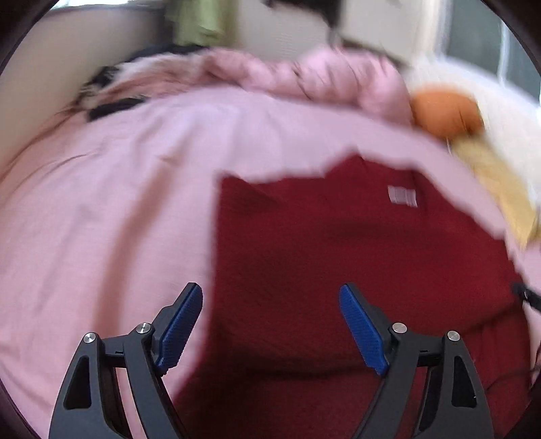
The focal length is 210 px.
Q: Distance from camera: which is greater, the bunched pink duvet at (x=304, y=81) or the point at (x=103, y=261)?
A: the bunched pink duvet at (x=304, y=81)
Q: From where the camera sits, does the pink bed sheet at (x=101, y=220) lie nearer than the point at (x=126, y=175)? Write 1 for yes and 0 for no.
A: 1
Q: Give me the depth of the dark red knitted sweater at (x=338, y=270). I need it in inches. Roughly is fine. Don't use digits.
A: six inches
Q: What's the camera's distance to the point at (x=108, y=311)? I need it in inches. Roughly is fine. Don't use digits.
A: five inches
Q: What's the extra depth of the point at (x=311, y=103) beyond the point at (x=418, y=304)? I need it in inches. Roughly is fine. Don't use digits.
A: sixteen inches
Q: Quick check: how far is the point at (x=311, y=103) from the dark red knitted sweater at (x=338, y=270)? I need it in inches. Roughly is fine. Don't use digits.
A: twenty-three inches
